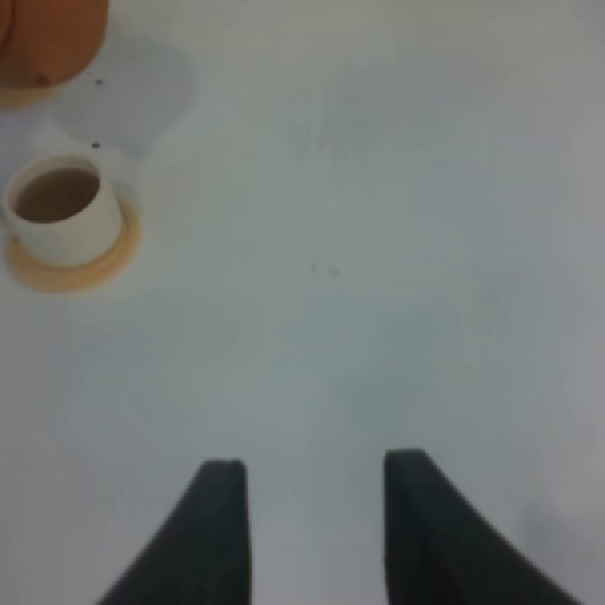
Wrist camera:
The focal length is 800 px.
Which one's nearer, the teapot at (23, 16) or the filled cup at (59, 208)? the teapot
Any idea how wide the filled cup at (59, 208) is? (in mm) 59 mm
